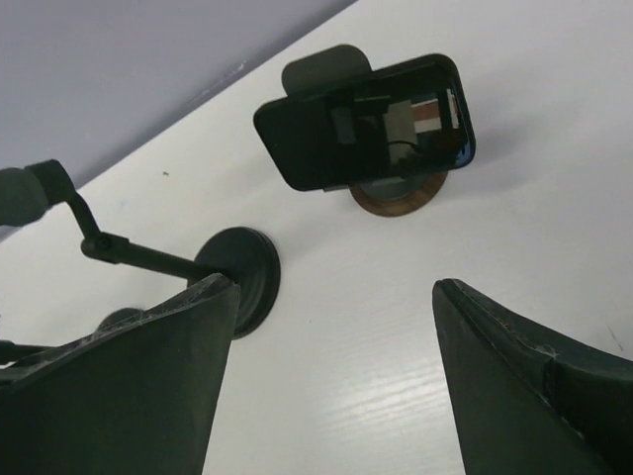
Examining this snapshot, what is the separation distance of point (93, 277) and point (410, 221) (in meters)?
0.436

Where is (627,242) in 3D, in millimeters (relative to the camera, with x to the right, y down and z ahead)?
(202, 4, 263)

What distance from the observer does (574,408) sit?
6.1 centimetres

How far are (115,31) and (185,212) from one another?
0.208 metres

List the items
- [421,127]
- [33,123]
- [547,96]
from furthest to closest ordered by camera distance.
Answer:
[33,123] > [547,96] > [421,127]

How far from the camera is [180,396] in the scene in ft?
0.333

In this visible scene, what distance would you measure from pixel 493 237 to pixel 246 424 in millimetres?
261

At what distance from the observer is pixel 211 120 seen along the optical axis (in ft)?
1.767

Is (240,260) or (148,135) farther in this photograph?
(148,135)

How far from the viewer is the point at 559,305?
0.901 feet

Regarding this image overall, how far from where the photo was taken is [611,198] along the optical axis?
10.86 inches

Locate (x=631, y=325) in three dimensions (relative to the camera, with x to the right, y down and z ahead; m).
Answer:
(0.194, 0.054, 0.250)

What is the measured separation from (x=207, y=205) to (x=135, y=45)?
7.72 inches

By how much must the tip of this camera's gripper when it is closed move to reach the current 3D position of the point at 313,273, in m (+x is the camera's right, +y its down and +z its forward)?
(-0.009, 0.015, 0.240)

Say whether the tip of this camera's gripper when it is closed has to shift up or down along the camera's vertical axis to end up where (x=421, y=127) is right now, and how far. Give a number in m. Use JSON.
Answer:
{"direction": "up", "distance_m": 0.088}

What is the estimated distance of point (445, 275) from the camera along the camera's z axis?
12.68 inches

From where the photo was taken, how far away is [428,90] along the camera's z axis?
25.1 cm

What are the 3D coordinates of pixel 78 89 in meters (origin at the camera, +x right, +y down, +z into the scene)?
(-0.288, -0.179, 0.529)

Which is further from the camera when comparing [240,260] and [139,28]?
[139,28]

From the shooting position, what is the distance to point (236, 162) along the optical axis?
490mm

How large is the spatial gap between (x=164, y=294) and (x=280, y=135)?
0.264 metres

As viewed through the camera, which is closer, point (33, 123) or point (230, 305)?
point (230, 305)

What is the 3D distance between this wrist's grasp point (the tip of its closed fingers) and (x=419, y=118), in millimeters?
158

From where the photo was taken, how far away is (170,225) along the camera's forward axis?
0.519 m

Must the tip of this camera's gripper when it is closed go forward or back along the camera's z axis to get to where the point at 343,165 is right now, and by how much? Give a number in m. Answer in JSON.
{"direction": "forward", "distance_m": 0.162}

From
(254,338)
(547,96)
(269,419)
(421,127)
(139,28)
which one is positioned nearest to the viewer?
(421,127)

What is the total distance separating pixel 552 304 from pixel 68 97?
573 mm
